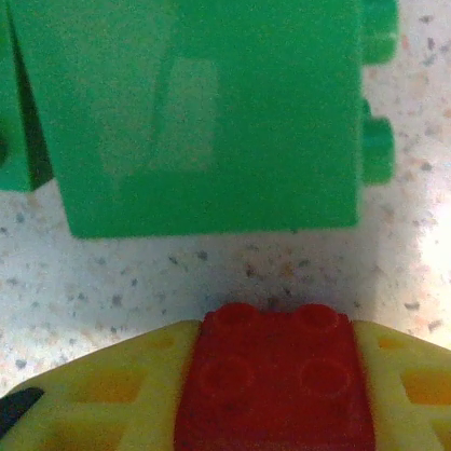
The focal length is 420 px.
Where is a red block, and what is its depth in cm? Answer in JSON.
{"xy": [275, 380], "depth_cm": 6.7}
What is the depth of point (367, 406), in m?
0.063
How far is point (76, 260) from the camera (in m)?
0.094
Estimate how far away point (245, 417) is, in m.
0.062
